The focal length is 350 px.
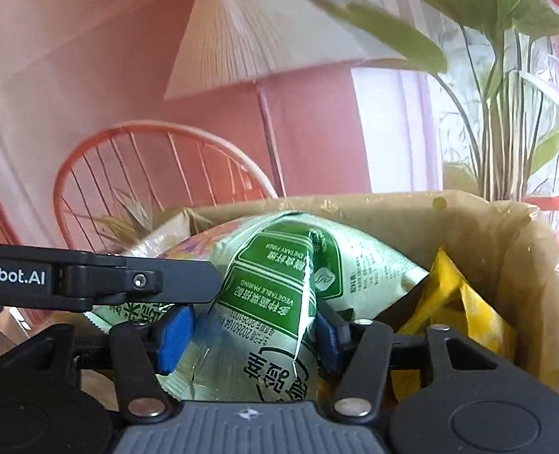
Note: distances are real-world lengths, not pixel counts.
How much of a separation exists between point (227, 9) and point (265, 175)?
203 millimetres

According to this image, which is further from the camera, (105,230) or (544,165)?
(105,230)

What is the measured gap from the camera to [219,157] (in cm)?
42.3

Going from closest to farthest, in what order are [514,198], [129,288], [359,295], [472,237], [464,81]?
[129,288]
[359,295]
[472,237]
[464,81]
[514,198]

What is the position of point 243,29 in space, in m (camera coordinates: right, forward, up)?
(-0.035, 0.339, 0.214)

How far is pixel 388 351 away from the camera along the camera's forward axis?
8.0cm

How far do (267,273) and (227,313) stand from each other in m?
0.022

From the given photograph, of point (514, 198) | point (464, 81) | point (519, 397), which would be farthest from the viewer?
point (514, 198)

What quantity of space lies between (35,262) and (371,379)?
9.7 centimetres

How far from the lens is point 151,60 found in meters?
0.367

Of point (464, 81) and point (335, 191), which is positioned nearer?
point (464, 81)

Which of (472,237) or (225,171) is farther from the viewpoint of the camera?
(225,171)

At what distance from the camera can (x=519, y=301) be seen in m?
0.161

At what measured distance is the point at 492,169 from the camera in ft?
1.198

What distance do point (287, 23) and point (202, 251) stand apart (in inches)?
11.43

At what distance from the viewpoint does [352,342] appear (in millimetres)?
98

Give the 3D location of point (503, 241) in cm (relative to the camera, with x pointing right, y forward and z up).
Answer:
(14.6, 19.6, -1.0)

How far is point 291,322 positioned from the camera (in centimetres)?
11.9

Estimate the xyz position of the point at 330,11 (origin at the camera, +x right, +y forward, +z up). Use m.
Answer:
(0.058, 0.318, 0.225)

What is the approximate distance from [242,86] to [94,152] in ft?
0.776

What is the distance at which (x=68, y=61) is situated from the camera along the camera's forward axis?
1.234 ft

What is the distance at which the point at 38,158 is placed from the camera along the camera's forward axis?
0.462m

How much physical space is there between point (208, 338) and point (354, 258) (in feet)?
0.227
